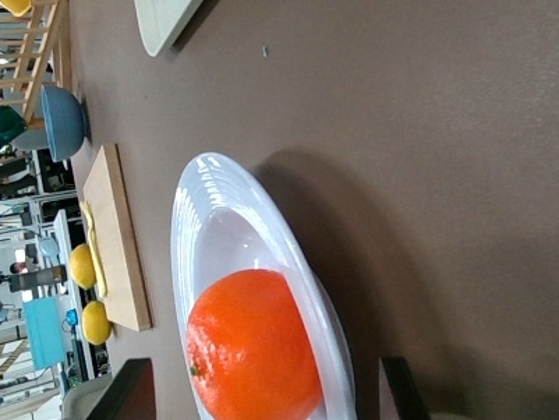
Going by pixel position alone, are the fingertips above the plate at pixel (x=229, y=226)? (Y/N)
N
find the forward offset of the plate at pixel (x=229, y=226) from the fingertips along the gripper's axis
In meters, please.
around 0.14 m
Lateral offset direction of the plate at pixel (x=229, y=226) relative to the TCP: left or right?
left
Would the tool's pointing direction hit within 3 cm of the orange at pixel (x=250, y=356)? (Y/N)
Y
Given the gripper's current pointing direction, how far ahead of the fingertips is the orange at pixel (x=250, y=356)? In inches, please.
around 2 in
